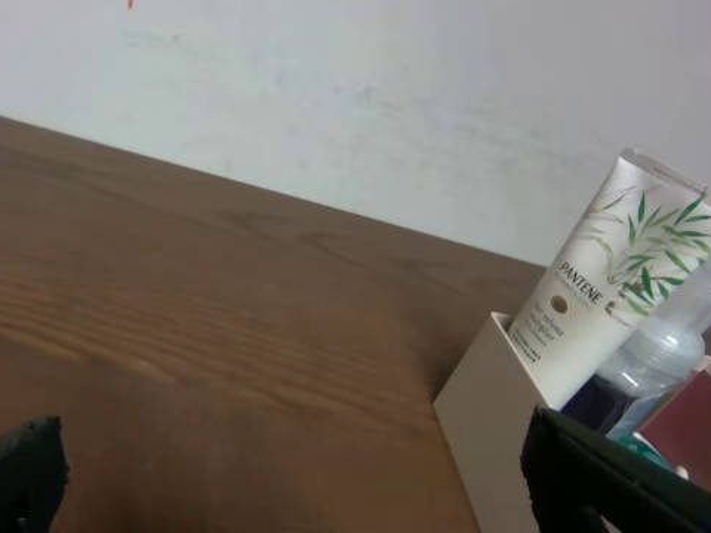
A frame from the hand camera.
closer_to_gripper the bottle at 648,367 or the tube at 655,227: the tube
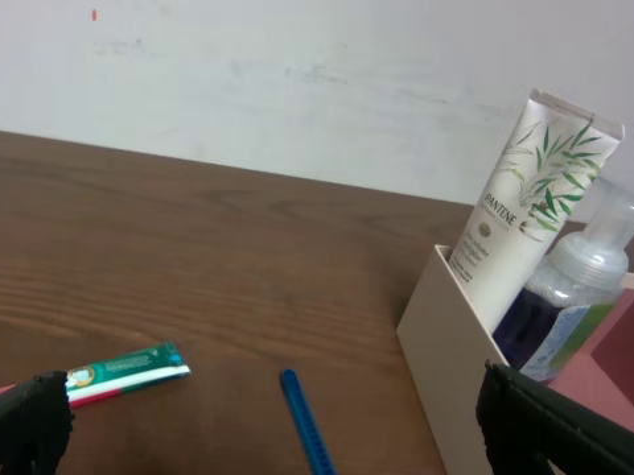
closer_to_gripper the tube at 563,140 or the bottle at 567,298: the tube
